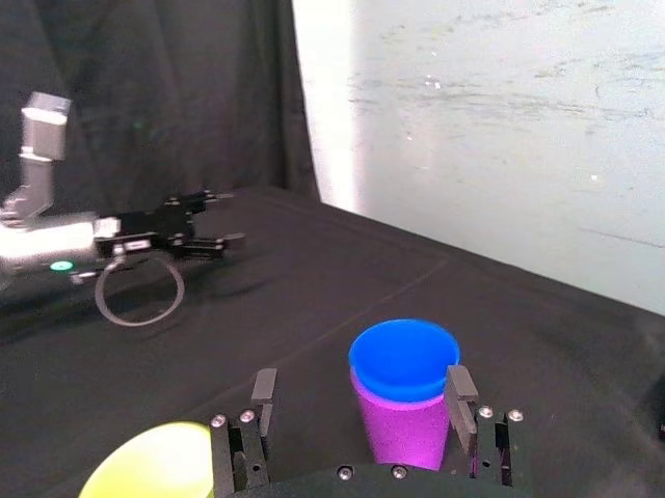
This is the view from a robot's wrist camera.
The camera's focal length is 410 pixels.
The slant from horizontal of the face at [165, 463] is 75 deg.
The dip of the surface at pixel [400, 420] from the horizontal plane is 82 deg.
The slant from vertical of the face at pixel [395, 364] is 8 deg.
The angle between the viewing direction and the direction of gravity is 65 deg.
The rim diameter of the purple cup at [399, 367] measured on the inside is 6 cm.
